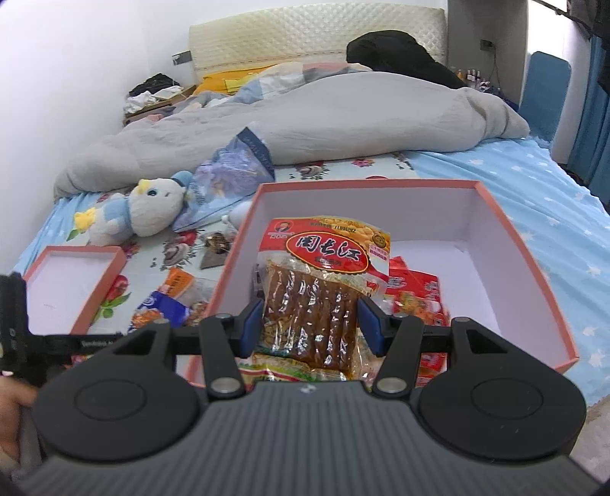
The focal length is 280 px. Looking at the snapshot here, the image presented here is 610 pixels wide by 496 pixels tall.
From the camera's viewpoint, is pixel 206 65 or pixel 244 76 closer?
pixel 244 76

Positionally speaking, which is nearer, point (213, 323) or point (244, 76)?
point (213, 323)

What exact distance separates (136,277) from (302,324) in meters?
0.44

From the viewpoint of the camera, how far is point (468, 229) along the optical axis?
0.41 meters

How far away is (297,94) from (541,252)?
0.85 meters

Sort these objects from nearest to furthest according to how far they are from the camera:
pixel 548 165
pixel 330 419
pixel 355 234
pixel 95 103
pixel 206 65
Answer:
pixel 330 419
pixel 355 234
pixel 548 165
pixel 95 103
pixel 206 65

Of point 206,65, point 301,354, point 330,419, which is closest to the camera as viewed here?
point 330,419

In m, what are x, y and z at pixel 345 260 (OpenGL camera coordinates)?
(0.020, -0.014, -0.156)

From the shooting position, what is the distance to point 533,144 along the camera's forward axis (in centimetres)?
73.5

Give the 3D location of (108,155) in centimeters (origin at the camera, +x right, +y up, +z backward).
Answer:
(-61.8, 24.6, -68.5)

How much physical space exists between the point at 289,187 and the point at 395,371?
369 mm

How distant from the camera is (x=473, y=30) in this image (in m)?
1.37

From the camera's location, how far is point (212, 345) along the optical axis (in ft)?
0.24

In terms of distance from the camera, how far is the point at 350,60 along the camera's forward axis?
3.794ft

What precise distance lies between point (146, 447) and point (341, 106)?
0.83m

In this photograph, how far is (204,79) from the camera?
1619mm

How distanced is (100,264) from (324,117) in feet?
2.13

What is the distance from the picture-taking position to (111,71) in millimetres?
1345

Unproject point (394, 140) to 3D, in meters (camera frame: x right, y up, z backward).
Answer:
(0.212, 0.238, -0.658)

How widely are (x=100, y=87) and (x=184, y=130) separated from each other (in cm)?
127.7

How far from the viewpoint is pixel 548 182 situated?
0.56m

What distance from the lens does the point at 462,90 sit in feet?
2.36

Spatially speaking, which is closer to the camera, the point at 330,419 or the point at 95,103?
the point at 330,419
